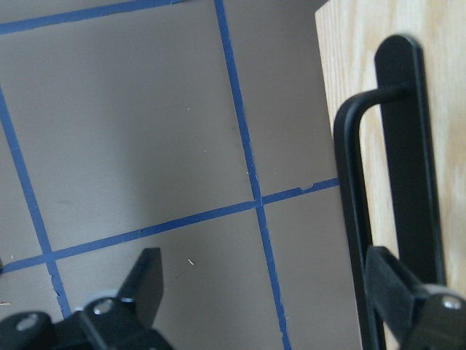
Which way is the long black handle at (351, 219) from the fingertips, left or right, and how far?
4.5 cm right.
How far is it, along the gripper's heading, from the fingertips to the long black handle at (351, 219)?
1.6 cm.
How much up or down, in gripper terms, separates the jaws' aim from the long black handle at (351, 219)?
1.3 cm up.
